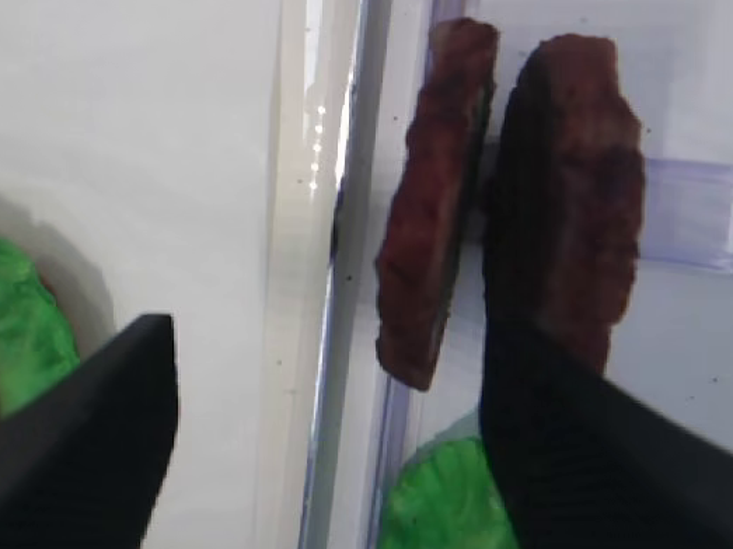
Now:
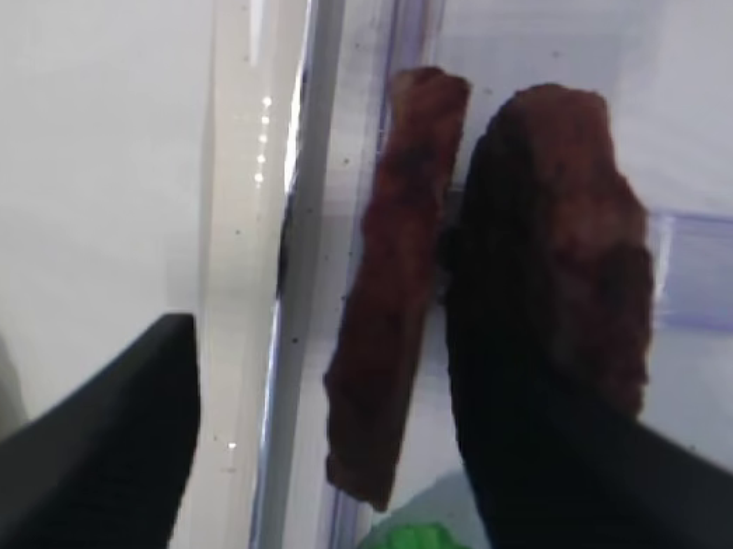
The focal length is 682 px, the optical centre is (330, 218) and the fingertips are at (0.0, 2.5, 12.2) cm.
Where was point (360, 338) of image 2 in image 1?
[403, 223]
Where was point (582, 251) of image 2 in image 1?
[584, 152]
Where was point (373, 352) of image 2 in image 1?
[414, 233]
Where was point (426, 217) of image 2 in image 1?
[457, 131]
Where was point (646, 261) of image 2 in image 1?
[639, 161]
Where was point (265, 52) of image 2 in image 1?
[325, 23]
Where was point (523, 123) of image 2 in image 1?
[544, 64]
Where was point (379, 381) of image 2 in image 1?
[419, 257]
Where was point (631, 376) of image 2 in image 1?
[625, 251]
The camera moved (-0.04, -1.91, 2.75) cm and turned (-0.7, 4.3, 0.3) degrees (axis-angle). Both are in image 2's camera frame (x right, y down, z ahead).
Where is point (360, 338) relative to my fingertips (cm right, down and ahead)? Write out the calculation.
Same point in image 1: (403, 223)
Lens distortion: small
Without the rotation = (403, 223) rotated by (0.7, -4.3, -0.3) degrees = (352, 214)
Shift in y = 214 − 338 = -124 px
Pixels from centre = 214 − 218 = -4 px
Depth = (focal length × move down − pixels from centre × move ahead) ÷ shift = (682 × (-1.91) − (-4) × 2.75) ÷ (-124) = (-1302.62 − (-11)) ÷ (-124) = -1291.62 ÷ (-124) = 10.4 cm
Right of the camera = (x − centre x) × depth ÷ focal length = (360 − 330) × 10.4 ÷ 682 = 0.5 cm
Down from the camera = (y − centre y) × depth ÷ focal length = (338 − 218) × 10.4 ÷ 682 = 1.8 cm
Offset = (right, down, depth) − fingertips = (0.5, 1.8, 10.4) − (0.0, 2.5, 12.2) = (0.5, -0.7, -1.8) cm
Between the fingers? maybe
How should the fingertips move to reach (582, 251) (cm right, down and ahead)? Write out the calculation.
Same point in image 1: (584, 152)
Lens distortion: small
Without the rotation = (584, 152) rotated by (0.7, -4.3, -0.3) degrees = (527, 144)
Shift in y = 144 − 251 = -107 px
Pixels from centre = 144 − 218 = -74 px
Depth = (focal length × move down − pixels from centre × move ahead) ÷ shift = (682 × (-1.91) − (-74) × 2.75) ÷ (-107) = (-1302.62 − (-203.5)) ÷ (-107) = -1099.12 ÷ (-107) = 10.3 cm
Right of the camera = (x − centre x) × depth ÷ focal length = (582 − 330) × 10.3 ÷ 682 = 3.8 cm
Down from the camera = (y − centre y) × depth ÷ focal length = (251 − 218) × 10.3 ÷ 682 = 0.5 cm
Offset = (right, down, depth) − fingertips = (3.8, 0.5, 10.3) − (0.0, 2.5, 12.2) = (3.8, -2.0, -1.9) cm
Between the fingers? no
